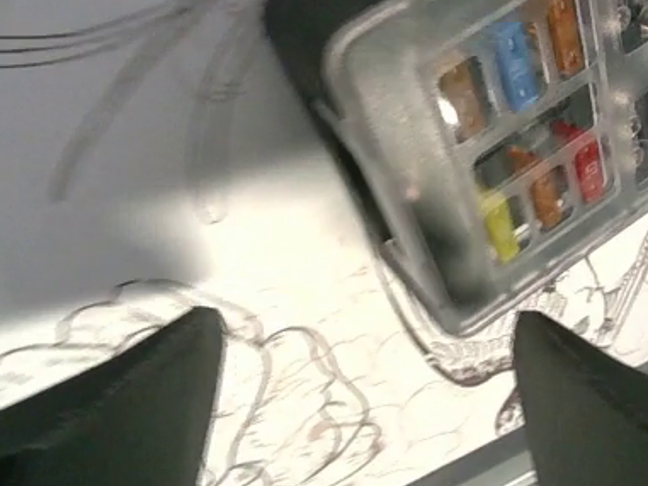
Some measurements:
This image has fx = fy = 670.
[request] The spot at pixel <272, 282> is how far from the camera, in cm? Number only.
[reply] 17.3
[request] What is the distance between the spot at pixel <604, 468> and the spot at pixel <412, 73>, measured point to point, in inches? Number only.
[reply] 2.8
